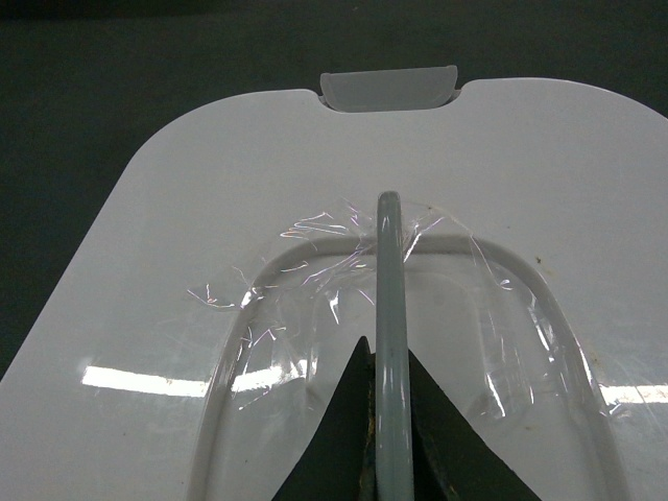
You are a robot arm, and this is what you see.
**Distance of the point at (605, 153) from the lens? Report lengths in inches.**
6.3 inches

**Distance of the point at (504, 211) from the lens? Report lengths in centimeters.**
14.5 centimeters

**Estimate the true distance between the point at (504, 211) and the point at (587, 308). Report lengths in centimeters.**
4.3 centimeters

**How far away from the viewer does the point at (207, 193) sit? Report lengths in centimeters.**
16.5 centimeters

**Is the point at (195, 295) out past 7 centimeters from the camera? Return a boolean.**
True

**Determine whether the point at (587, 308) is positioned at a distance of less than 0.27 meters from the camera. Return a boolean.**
True

